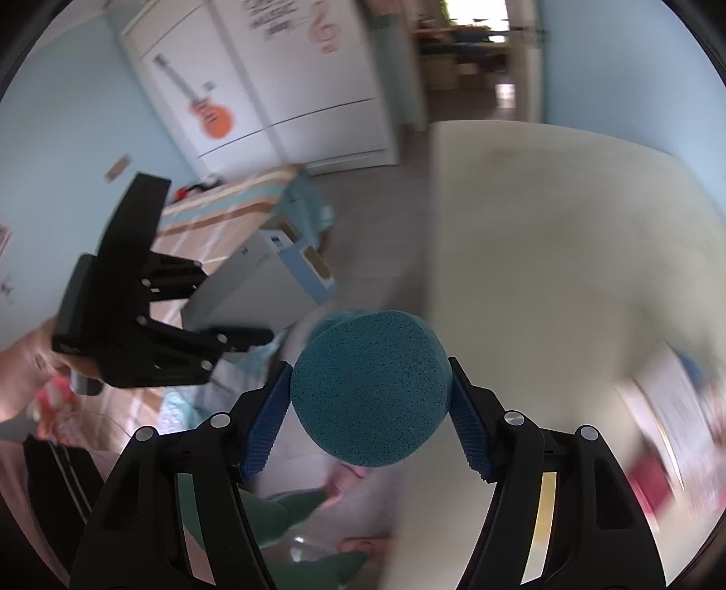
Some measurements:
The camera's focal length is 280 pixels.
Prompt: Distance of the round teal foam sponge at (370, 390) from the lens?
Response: 0.10 meters.

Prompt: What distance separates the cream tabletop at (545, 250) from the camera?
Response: 0.24 meters.

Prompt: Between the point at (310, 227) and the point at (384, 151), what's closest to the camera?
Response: The point at (310, 227).

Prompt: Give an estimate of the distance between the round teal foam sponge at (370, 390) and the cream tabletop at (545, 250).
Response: 0.25 meters.

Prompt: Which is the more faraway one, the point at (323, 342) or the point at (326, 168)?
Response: The point at (326, 168).

